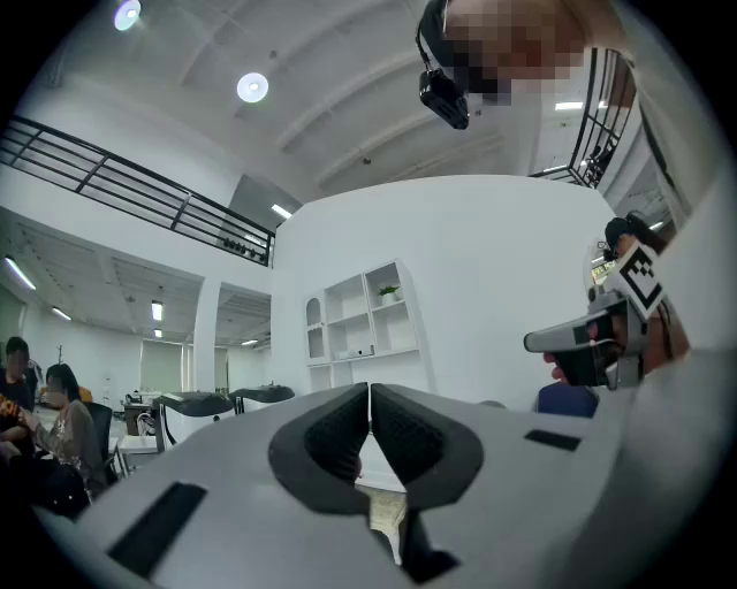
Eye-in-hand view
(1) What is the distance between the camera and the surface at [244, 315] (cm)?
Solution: approximately 389.2 cm
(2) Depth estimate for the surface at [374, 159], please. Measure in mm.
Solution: approximately 4339 mm
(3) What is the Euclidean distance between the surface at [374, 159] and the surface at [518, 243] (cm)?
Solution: approximately 498.1 cm
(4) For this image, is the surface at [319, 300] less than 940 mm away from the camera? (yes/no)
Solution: no
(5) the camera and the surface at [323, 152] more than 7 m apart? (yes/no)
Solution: no
